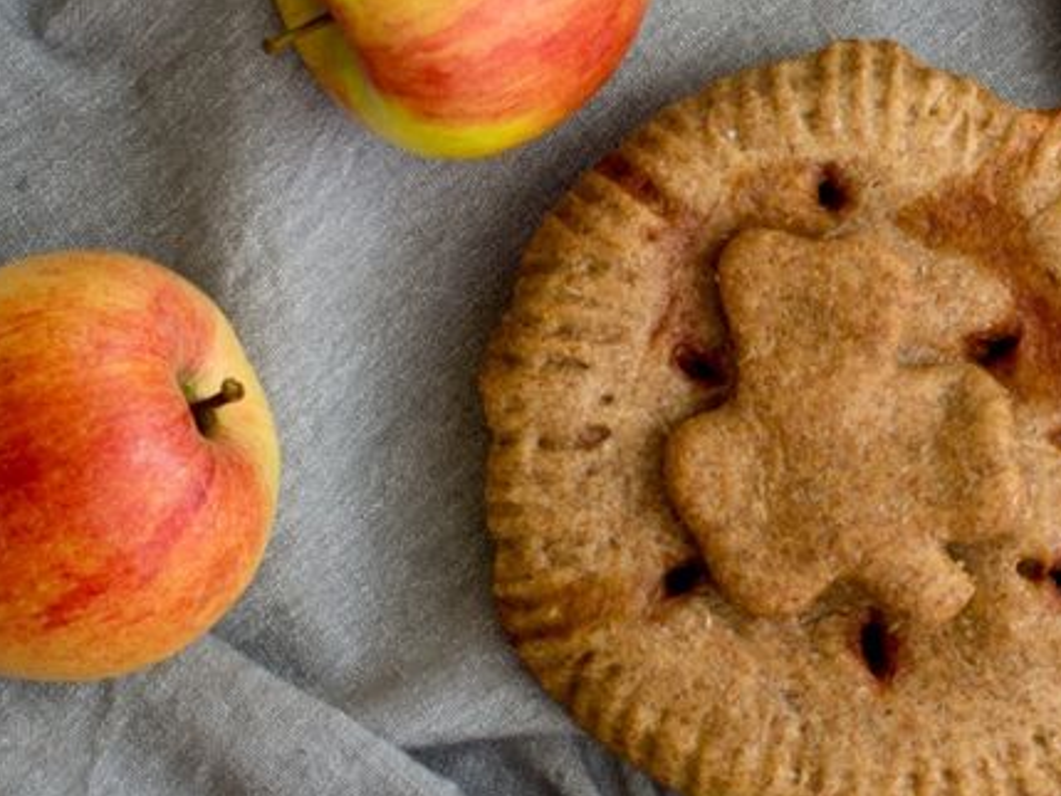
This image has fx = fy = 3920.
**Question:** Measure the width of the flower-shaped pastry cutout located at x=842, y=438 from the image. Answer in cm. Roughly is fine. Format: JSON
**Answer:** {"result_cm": 6}

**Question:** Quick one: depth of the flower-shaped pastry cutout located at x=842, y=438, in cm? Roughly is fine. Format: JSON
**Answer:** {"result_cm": 67}

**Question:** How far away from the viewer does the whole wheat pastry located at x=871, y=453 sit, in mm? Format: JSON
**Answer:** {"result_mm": 676}

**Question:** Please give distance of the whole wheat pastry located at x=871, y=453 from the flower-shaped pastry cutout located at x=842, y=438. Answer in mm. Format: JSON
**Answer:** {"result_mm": 6}

